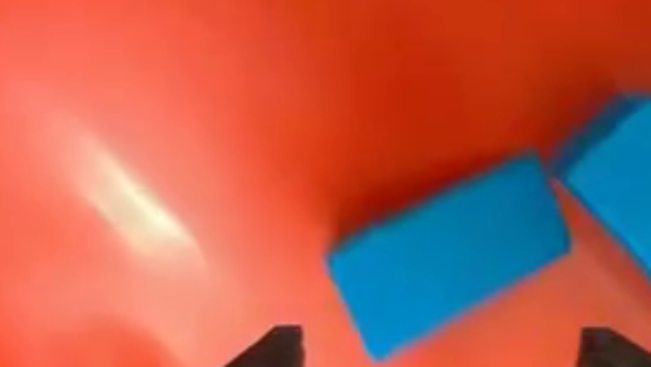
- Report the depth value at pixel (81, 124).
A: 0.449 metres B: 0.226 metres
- B
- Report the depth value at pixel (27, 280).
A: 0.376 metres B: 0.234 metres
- B
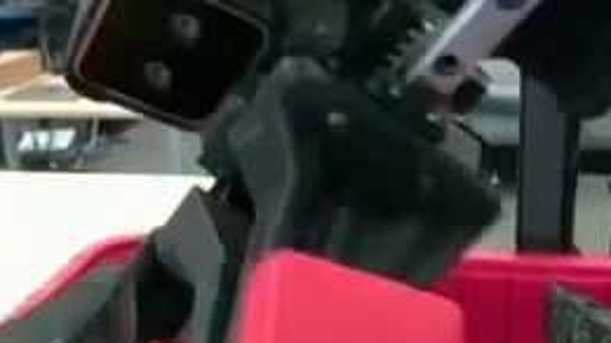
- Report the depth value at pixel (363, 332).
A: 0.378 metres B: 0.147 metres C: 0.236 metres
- B
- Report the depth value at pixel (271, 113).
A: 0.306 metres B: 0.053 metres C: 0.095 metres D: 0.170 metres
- D
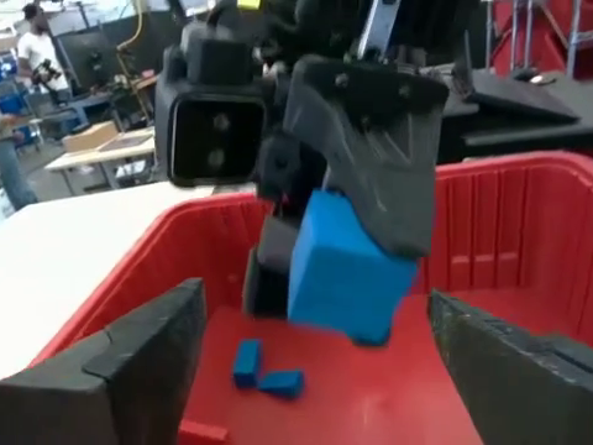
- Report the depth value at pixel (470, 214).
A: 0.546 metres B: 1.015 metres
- A
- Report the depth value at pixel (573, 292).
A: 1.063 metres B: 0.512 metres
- B
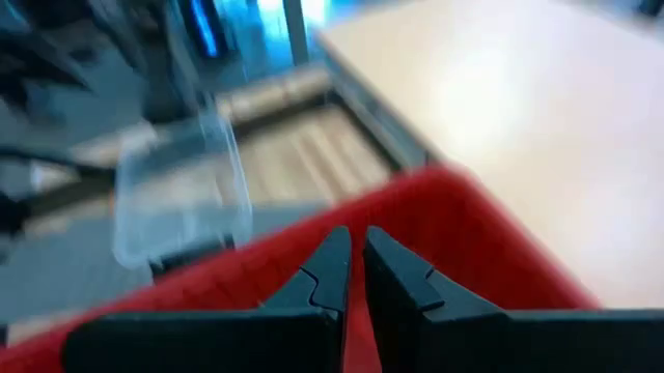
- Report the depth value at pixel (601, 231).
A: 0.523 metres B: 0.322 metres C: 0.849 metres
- A
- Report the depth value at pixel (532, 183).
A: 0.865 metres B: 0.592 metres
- B
